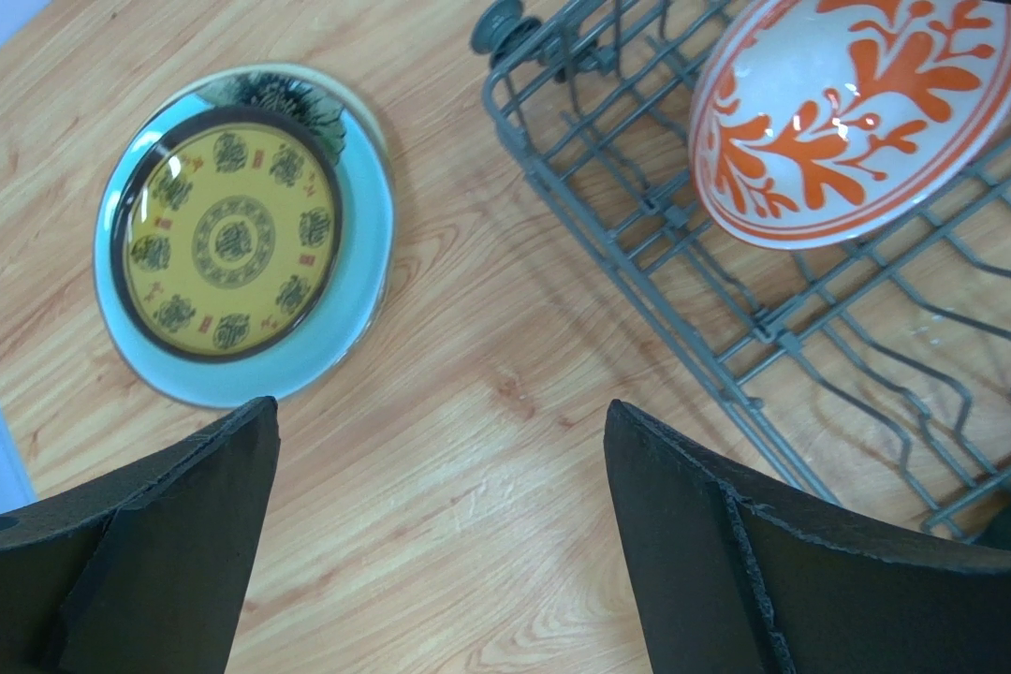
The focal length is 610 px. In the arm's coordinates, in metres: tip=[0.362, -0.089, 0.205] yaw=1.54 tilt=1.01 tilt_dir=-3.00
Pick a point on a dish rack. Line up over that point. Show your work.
Dish rack: pixel (878, 315)
Going straight down, the gripper lands at: (539, 416)
Gap right in the picture ≈ 0.166 m
Gap up in the picture ≈ 0.050 m
Picture right, in the arm's axes = (cos(yaw), sin(yaw)) = (cos(1.54), sin(1.54)) = (0.031, 1.000)
Picture up, in the arm's axes = (-sin(yaw), cos(yaw)) = (-1.000, 0.031)
Move = gap right * picture right + gap up * picture up = 0.166 * (0.031, 1.000) + 0.050 * (-1.000, 0.031) = (-0.045, 0.168) m
New position = tip + move = (0.362, -0.089) + (-0.045, 0.168) = (0.317, 0.079) m
Length of the move = sqrt((-0.045)^2 + 0.168^2) = 0.174 m
Lined up already (within 0.02 m)? 0.174 >= 0.02, so no
